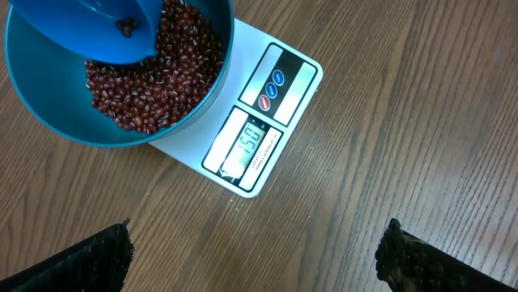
Which way should someone move the teal bowl at (47, 71) so it appears centred left-to-right in the photo, with the camera unchanged?
A. left
B. right
Answer: B.
Is the white scale at (229, 145) found to the left or right of the teal bowl at (47, 71) in this wrist-cam image?
A. right
B. left
Answer: A.
Where is the display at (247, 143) relative to the teal bowl at (47, 71) in the image, left or right?
A. right
B. left
Answer: A.
Assess: is the display too wide for a finger spread of 10 millimeters?
A. Yes
B. No
Answer: A.
Starting from the white scale at (229, 145), which way in the image do you go to reach the teal bowl at (47, 71): up or down?
A. up
B. down
Answer: A.
